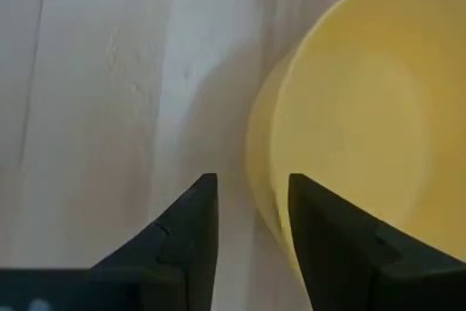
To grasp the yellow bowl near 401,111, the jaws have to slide right.
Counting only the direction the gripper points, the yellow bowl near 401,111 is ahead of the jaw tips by 6.1 cm.
